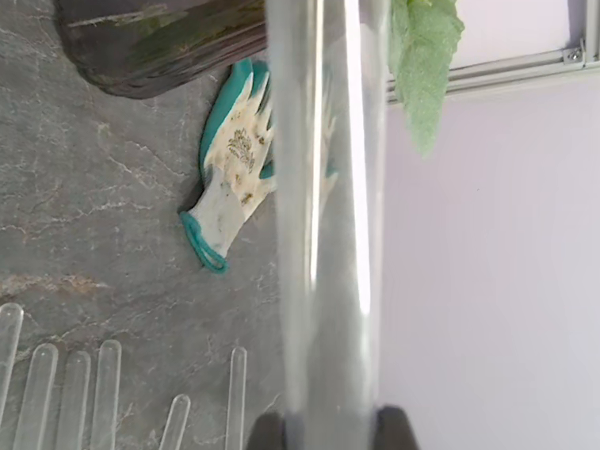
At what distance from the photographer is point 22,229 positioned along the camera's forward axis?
1.032 ft

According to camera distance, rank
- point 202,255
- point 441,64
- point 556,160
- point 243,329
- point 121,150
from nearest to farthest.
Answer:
1. point 441,64
2. point 121,150
3. point 202,255
4. point 243,329
5. point 556,160

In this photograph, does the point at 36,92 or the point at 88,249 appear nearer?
the point at 36,92

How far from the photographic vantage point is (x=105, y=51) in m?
0.337

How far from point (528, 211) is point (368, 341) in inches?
31.39

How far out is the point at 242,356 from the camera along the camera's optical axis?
0.517 meters

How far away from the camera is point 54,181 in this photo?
334 mm

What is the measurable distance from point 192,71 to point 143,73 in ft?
0.106

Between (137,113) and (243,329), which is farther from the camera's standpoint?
(243,329)

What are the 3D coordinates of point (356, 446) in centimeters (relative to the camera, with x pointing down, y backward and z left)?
(2.6, -7.4, -0.7)

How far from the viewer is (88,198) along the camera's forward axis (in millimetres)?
359

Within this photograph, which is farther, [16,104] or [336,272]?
[16,104]

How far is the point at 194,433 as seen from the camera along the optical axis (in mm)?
453

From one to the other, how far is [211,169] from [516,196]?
1.739ft

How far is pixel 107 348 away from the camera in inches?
14.54

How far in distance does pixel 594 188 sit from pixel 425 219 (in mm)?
248

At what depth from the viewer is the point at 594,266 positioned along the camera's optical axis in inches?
29.54

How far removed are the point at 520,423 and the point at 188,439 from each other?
492 millimetres

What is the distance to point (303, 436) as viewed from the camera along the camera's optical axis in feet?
0.245

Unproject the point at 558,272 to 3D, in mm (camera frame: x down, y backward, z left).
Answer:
(59, -766, -368)

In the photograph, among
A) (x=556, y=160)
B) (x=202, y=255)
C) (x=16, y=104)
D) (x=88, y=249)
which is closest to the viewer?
(x=16, y=104)

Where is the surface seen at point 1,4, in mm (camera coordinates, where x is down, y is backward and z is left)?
(-121, -300, 173)

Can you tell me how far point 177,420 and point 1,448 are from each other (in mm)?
150
